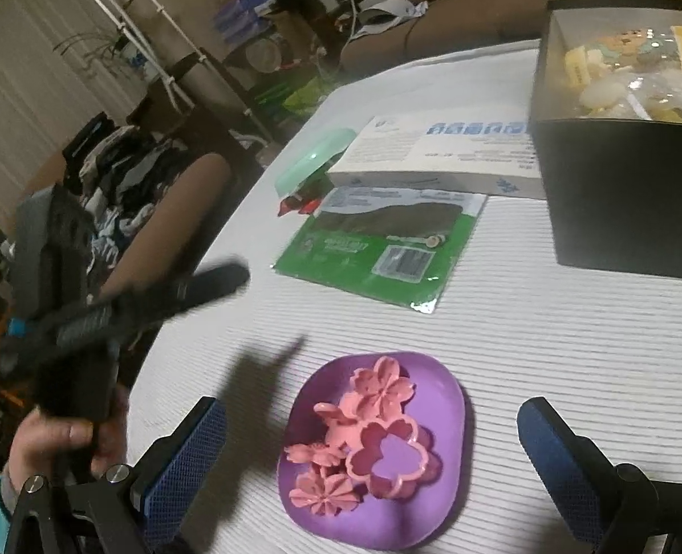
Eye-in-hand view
Estimate the camera's range to the spot at <353, 221>. Answer in centimeters. Tell me briefly.
The depth is 37.8 cm.
The spot at <157, 97> — depth? Answer in centimeters. Tell me briefly.
That's 112.3 cm.
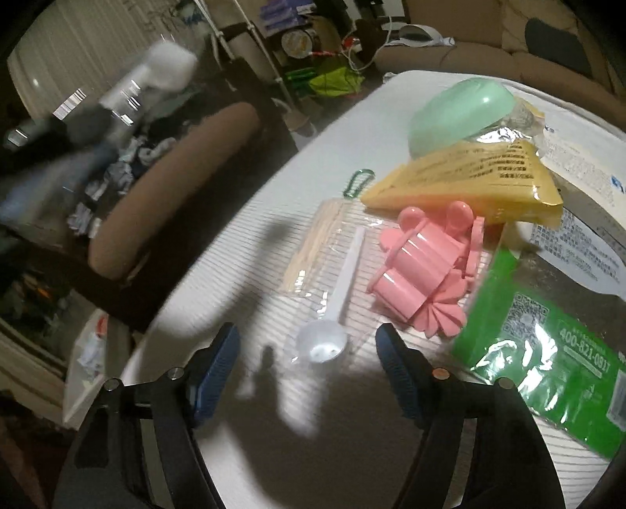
Estimate the camera's range to the spot at <293, 56>. Answer in centimeters. Tell me briefly.
The depth is 113.5 cm.
The spot at <240, 176> — depth? Answer in centimeters. Tell me briefly.
That's 73.2 cm.
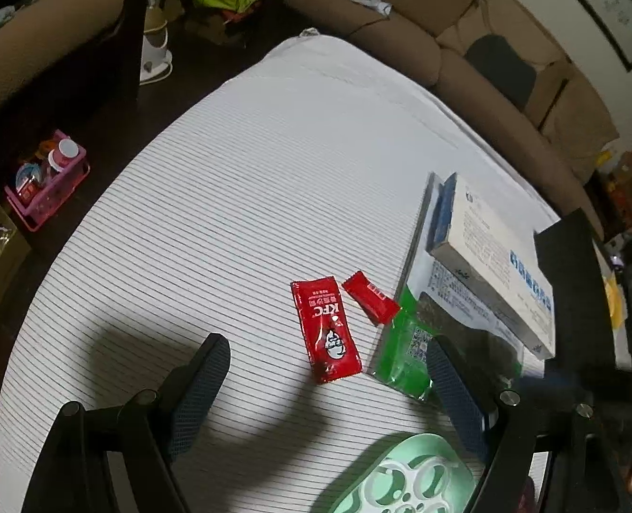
Estimate the camera's range to the spot at <439, 206>. Answer in centimeters. Tell me briefly.
The depth is 32.4 cm.
The spot at <492, 354> — depth? Answer in centimeters. Tell me briefly.
That's 26.2 cm.
